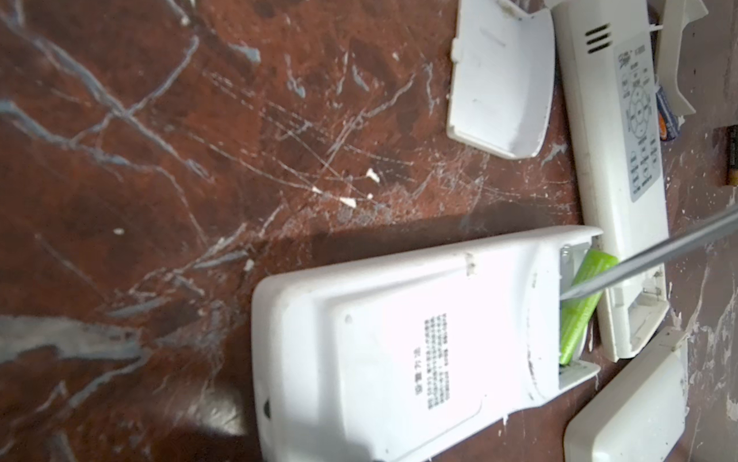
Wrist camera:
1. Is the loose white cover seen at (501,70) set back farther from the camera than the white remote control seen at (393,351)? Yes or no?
Yes.
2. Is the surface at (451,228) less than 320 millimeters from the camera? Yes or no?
Yes.
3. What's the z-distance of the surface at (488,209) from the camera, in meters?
0.149 meters from the camera.
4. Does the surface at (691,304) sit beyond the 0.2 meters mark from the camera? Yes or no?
Yes.
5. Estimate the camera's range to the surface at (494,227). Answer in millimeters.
Its depth is about 152 millimeters.
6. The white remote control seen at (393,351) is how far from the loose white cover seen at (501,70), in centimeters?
They're about 10.5 centimeters apart.
